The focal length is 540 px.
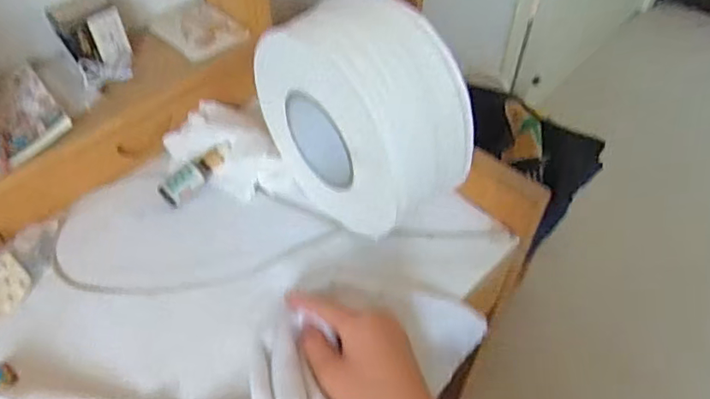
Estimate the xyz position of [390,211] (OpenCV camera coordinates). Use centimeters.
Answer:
(2.9, 1.1, 47.4)

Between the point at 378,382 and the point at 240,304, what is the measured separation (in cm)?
15.6

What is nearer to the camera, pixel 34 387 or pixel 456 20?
pixel 34 387

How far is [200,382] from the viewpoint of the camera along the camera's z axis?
44.4cm

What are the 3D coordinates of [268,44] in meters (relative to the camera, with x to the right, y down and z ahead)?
(-0.079, -0.140, 0.490)

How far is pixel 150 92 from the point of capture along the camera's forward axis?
61.3 centimetres

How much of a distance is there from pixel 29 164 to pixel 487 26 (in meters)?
1.218

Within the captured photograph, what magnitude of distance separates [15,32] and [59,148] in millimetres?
151

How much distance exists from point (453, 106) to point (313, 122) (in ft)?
0.420

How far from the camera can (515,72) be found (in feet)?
5.210

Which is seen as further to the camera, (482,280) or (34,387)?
(482,280)

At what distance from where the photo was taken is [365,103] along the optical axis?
42.3cm

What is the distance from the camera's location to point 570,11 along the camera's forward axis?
1.464m

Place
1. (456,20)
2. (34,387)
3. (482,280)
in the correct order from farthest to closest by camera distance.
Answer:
(456,20)
(482,280)
(34,387)

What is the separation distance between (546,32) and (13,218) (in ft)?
4.485

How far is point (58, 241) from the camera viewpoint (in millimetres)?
549

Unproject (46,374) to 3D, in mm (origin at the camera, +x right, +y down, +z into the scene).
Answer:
(-274, 156, 456)

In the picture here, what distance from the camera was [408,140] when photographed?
43.6 centimetres

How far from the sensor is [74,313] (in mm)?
496

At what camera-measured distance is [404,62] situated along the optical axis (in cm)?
42.4

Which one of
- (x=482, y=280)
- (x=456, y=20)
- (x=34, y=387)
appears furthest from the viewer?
(x=456, y=20)

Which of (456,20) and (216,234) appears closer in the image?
(216,234)

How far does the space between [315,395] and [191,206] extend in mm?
278
